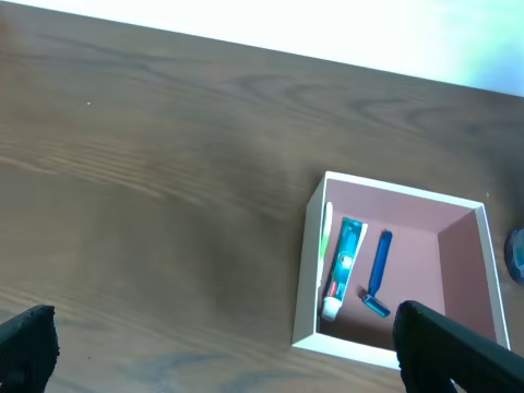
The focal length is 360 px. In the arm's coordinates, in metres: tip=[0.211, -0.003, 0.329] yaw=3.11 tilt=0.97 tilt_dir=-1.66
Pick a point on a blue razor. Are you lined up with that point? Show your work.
Blue razor: at (374, 305)
Spot straight below the gripper: (192, 378)
Offset right in the picture ≈ 0.219 m
Offset up in the picture ≈ 0.081 m
Picture right, in the arm's axes = (cos(yaw), sin(yaw)) = (cos(3.11), sin(3.11)) = (-1.000, 0.032)
Picture up, in the arm's axes = (-sin(yaw), cos(yaw)) = (-0.032, -1.000)
Move = offset right × picture right + offset up × picture up = 0.219 × (-1.000, 0.032) + 0.081 × (-0.032, -1.000) = (-0.222, -0.074) m
Target = tip + move = (0.211, -0.003) + (-0.222, -0.074) = (-0.011, -0.077) m
Distance to move = √((-0.222)² + (-0.074)²) = 0.234 m
Lined up (within 0.02 m)? 0.234 ≥ 0.02, so no
